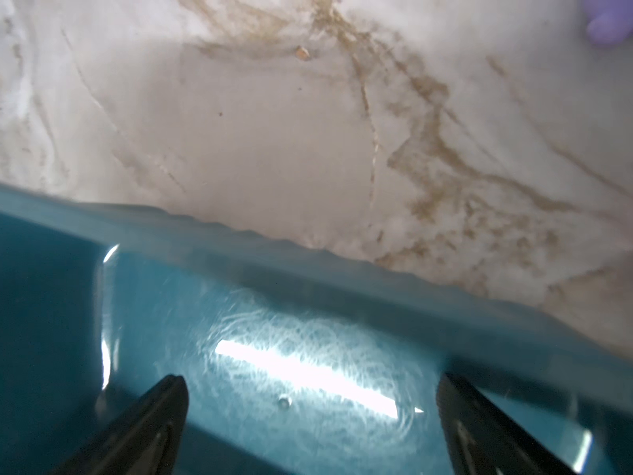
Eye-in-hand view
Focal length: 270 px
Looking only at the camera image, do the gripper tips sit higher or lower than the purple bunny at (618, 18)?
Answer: Lower.
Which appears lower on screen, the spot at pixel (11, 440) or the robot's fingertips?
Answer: The spot at pixel (11, 440).
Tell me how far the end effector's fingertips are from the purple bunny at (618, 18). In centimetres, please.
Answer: About 13.7 centimeters.
